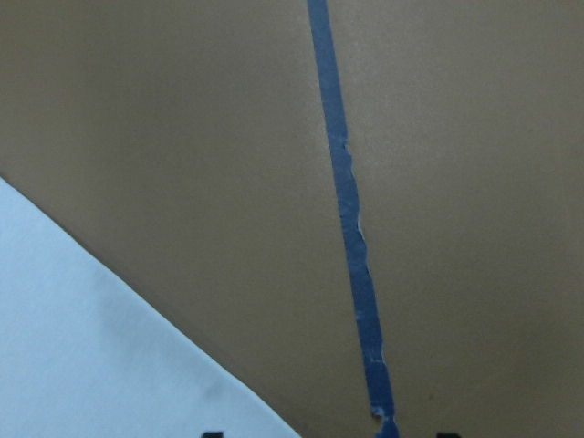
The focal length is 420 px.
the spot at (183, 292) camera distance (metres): 0.201
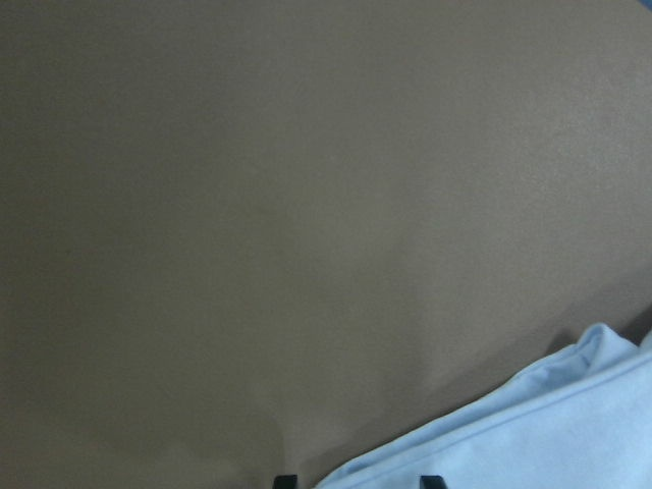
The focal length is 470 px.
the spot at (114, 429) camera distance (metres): 0.154
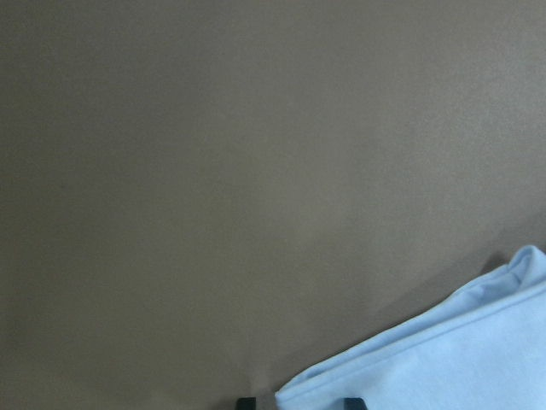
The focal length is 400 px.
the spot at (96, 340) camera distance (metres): 0.149
